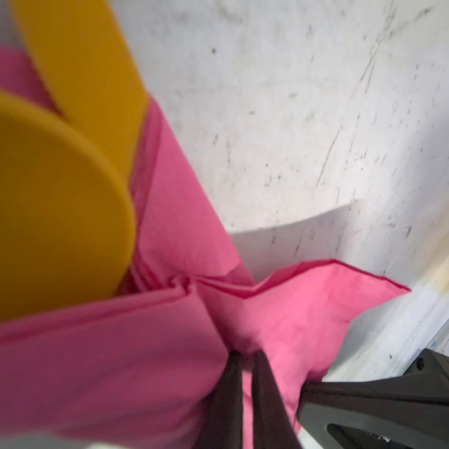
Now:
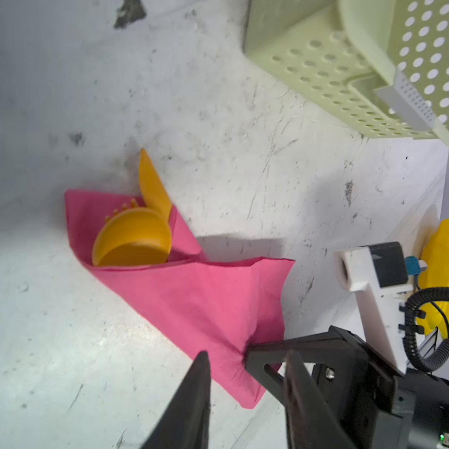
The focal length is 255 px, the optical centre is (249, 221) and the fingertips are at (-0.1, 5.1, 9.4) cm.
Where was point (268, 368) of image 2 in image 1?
[335, 431]
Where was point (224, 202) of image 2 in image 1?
[276, 149]
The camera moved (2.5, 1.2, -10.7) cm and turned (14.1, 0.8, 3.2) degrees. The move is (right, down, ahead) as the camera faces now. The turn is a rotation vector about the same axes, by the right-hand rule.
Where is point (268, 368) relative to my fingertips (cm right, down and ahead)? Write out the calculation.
Match in image 1: (335, 431)
Lens distortion: small
Corrected for the turn = (335, 431) rotated by (-14.1, -0.8, -3.2) degrees = (373, 557)
Disparity in y = 557 − 368 = 189 px
Pixels from centre = 557 − 221 = 336 px
Depth = (focal length × move down − pixels from centre × move ahead) ÷ disparity = (255 × 1.2 − 336 × (-10.7)) ÷ 189 = (306 − (-3595.2)) ÷ 189 = 3901.2 ÷ 189 = 20.6 cm
Right of the camera ≈ 1.5 cm
Down from the camera ≈ 11.1 cm
Offset = (right, down, depth) − fingertips = (1.5, 11.1, 20.6) − (-0.1, 5.1, 9.4) = (1.6, 6.0, 11.2) cm
If I closed now, would that point be between the fingertips? no
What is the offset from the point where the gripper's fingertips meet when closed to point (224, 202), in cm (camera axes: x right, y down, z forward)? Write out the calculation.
Match in image 1: (276, 149)
Lens distortion: small
Corrected for the turn = (276, 149) rotated by (-14.1, -0.8, -3.2) degrees = (269, 212)
Disparity in x = 269 − 224 = 45 px
Pixels from centre = 269 − 249 = 20 px
Depth = (focal length × move right − pixels from centre × move ahead) ÷ disparity = (255 × 2.5 − 20 × (-10.7)) ÷ 45 = (637.5 − (-214)) ÷ 45 = 851.5 ÷ 45 = 18.9 cm
Right of the camera = (x − centre x) × depth ÷ focal length = (224 − 249) × 18.9 ÷ 255 = -1.9 cm
Down from the camera = (y − centre y) × depth ÷ focal length = (202 − 221) × 18.9 ÷ 255 = -1.4 cm
Offset = (right, down, depth) − fingertips = (-1.9, -1.4, 18.9) − (-0.1, 5.1, 9.4) = (-1.8, -6.5, 9.5) cm
If I closed now, would that point be between the fingertips? no
